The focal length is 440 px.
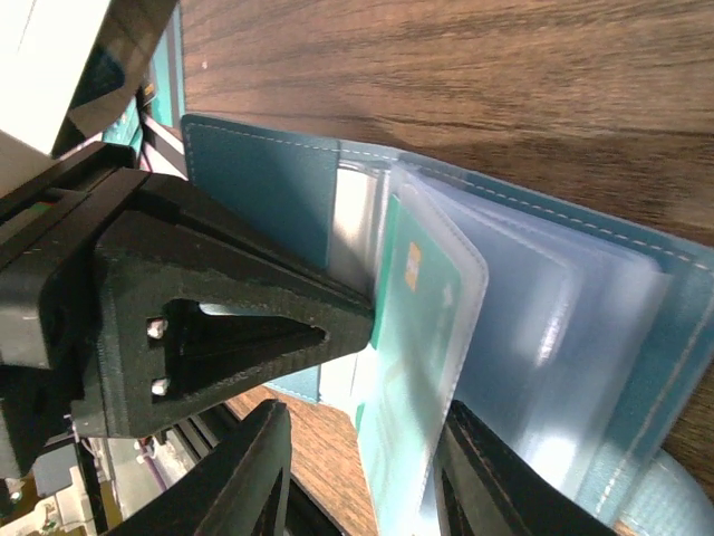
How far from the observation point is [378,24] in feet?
0.404

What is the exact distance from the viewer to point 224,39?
0.625ft

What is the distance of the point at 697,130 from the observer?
0.074m

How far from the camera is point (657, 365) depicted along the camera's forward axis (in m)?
0.082

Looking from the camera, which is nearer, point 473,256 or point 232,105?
point 473,256

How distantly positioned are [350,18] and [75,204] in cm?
9.4

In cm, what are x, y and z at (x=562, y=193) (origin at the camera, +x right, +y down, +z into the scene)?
(4.5, -1.6, 9.4)

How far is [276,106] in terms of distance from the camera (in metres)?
0.170

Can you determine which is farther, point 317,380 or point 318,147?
point 317,380

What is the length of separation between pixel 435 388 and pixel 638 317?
0.041 m

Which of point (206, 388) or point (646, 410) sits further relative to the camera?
point (206, 388)

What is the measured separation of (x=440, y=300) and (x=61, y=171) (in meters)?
0.113

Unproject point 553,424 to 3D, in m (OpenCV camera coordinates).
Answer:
(0.044, 0.035, 0.096)

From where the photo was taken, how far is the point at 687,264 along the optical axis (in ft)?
0.253

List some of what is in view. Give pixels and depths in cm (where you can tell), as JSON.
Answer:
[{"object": "open card holder", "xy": [262, 190], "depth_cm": 13.9}, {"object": "floppy clear sleeve", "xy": [452, 324]}, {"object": "sleeved teal card", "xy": [415, 313], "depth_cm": 10.2}]

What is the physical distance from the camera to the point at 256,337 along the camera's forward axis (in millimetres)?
144

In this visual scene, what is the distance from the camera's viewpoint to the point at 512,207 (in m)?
0.099

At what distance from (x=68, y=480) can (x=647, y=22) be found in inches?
62.58
